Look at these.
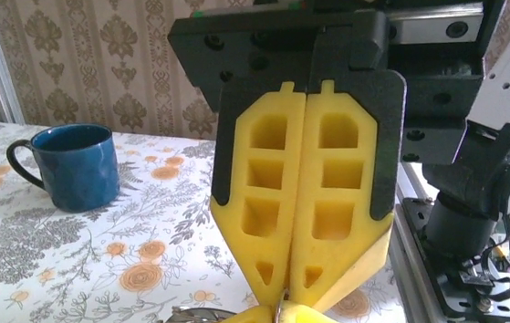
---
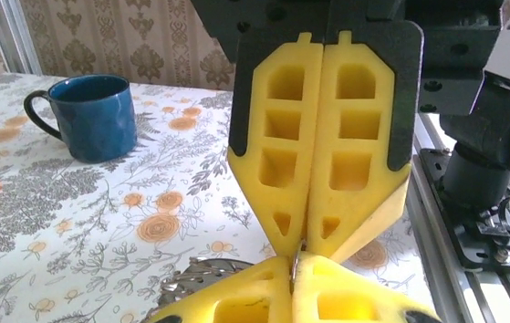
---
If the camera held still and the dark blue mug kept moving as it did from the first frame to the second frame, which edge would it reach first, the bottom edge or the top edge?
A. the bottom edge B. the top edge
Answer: B.
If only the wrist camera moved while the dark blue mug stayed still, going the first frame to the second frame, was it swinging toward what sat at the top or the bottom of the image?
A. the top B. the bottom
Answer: B.
